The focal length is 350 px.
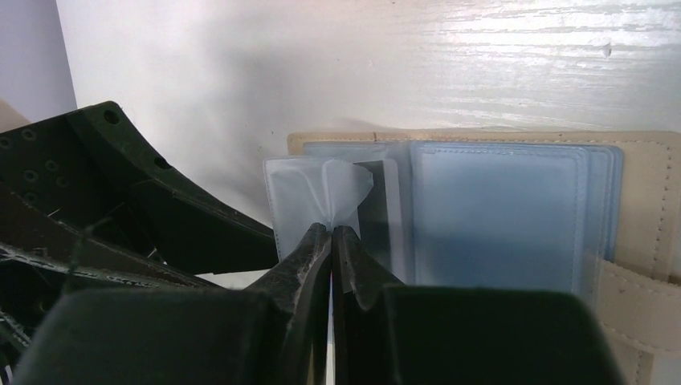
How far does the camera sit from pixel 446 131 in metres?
0.138

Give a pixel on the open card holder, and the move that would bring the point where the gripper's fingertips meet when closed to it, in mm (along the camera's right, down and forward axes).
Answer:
[642,180], offset (92, -21, -49)

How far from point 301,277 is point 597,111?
101 millimetres

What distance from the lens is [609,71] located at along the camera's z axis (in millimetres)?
100

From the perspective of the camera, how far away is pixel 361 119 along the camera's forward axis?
16.5 centimetres

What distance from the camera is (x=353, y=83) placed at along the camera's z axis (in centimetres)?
16.4

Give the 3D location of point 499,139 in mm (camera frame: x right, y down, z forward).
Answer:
(59, -19, 125)

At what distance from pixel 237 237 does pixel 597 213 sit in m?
0.147

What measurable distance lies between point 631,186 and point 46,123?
230 mm

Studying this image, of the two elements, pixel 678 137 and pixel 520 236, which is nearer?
pixel 678 137

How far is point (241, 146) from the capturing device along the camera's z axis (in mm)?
238

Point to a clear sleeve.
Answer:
(301,192)

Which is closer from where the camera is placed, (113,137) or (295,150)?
(113,137)

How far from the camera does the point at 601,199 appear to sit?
107 millimetres

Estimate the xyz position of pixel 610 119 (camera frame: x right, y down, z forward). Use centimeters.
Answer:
(8.2, -2.2, 10.3)

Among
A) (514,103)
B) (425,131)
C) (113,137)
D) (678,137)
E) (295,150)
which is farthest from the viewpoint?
(295,150)

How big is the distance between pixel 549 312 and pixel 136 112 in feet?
1.344

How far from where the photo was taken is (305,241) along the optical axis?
0.117 meters

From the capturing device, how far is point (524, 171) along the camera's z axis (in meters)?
0.119
